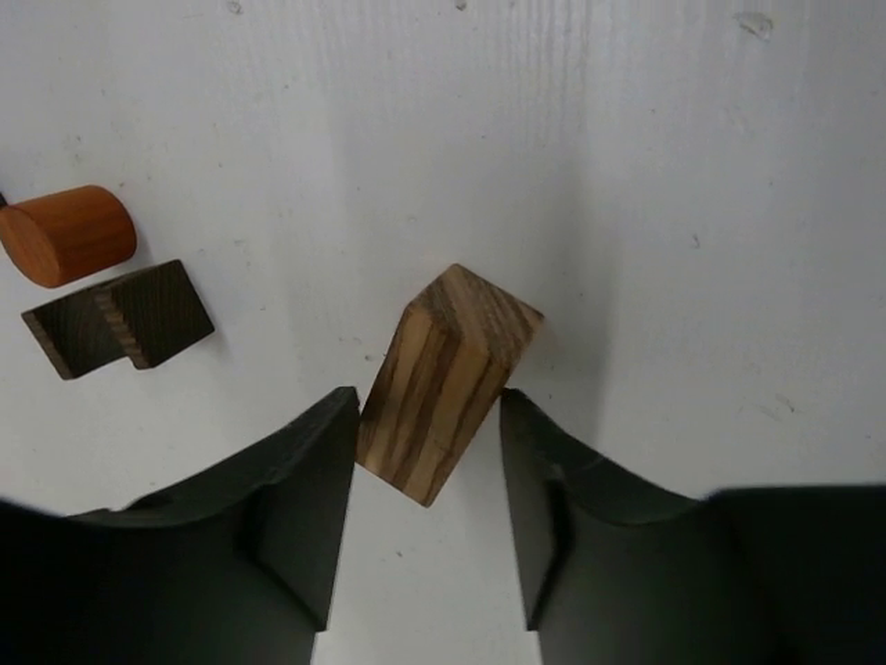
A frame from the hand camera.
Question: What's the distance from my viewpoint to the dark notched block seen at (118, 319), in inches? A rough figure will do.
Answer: 7 inches

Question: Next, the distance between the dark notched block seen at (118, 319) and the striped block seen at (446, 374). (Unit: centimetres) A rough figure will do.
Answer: 12 centimetres

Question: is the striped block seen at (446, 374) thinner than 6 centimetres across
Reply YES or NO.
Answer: YES

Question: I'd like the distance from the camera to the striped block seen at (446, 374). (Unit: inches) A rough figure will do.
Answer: 5 inches

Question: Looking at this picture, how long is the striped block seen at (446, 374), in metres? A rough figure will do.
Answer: 0.06 metres

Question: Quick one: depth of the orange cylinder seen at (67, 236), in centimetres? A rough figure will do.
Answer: 18 centimetres

